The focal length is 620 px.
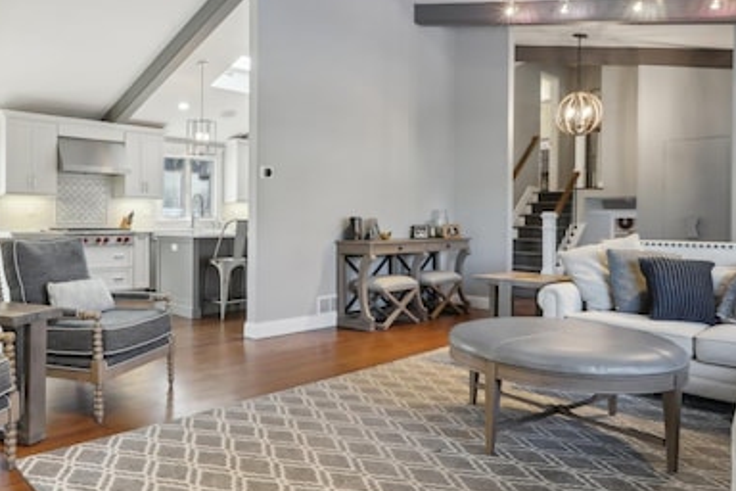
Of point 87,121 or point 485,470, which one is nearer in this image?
point 485,470

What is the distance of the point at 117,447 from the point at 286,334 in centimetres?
276

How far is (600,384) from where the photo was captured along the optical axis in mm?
2705

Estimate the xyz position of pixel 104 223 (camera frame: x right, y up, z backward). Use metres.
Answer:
(-3.52, 0.29, -7.85)

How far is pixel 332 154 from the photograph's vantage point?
19.5ft

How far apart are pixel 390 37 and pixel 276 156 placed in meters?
2.08

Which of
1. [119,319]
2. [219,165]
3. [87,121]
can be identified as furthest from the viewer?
[219,165]

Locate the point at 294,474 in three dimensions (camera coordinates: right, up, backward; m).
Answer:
(-0.32, -0.95, -2.59)

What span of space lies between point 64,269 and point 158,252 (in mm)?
3162

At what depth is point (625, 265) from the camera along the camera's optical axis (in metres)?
4.22

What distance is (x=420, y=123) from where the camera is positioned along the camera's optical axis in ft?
23.0

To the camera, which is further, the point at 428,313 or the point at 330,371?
the point at 428,313

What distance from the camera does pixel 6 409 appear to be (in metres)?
2.44

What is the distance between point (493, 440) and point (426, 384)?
1.13 m

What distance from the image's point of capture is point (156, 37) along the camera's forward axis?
6.53 metres

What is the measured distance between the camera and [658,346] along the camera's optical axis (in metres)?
3.01

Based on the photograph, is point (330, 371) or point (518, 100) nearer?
point (330, 371)

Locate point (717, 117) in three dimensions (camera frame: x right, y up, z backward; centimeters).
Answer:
(448, 168, -866)

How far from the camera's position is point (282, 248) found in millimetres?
5482

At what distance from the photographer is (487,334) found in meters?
3.13

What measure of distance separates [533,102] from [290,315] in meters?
7.49

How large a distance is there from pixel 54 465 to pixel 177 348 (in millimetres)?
2229

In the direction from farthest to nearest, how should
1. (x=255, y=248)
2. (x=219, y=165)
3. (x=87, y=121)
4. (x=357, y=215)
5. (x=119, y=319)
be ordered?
(x=219, y=165) → (x=87, y=121) → (x=357, y=215) → (x=255, y=248) → (x=119, y=319)
